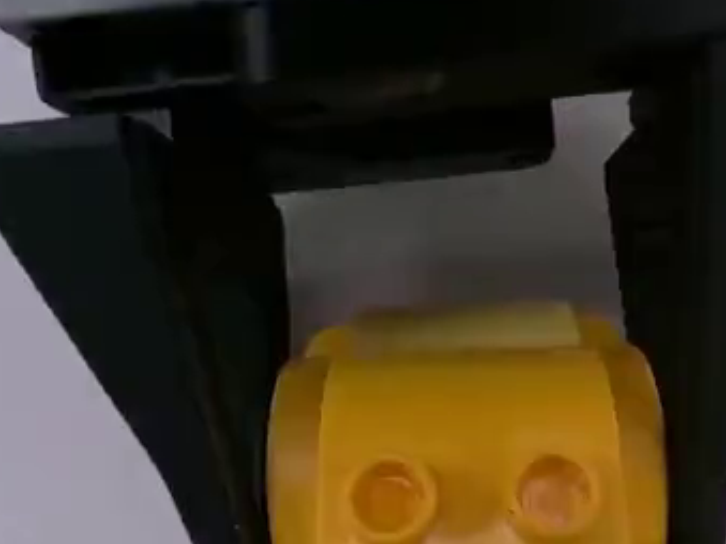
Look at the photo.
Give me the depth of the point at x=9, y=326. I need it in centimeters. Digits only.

16.7

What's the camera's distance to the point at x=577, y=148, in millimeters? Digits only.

165

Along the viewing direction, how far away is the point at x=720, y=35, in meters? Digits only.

0.080

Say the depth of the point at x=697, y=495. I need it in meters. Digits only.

0.099

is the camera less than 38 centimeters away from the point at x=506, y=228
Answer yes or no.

yes

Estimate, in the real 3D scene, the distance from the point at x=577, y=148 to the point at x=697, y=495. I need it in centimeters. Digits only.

8.4

